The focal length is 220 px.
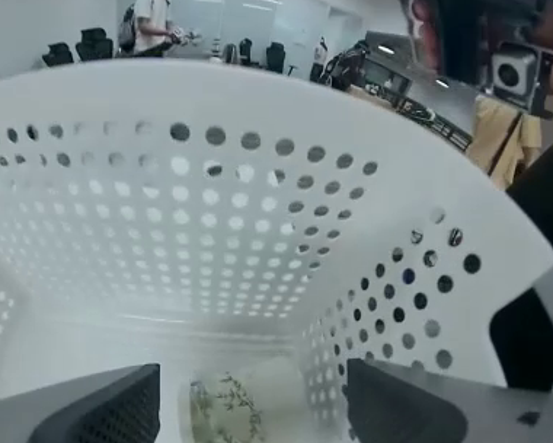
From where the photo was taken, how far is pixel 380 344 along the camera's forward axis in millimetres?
274

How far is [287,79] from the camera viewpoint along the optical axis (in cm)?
18.3

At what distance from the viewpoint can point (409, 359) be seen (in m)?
0.225

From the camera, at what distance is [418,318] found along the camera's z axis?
230 millimetres
